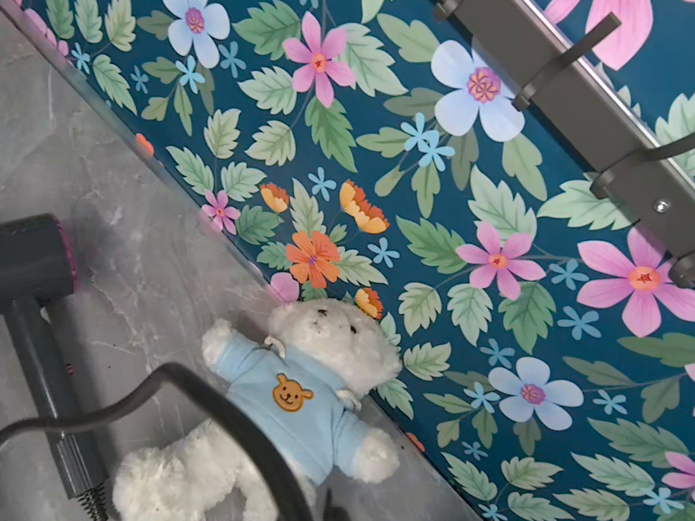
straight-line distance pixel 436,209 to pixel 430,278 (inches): 2.9
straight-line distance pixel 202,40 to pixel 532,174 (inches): 13.4
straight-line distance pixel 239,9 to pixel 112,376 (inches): 14.0
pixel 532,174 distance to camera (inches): 16.0
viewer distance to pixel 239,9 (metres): 0.449
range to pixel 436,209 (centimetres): 45.9
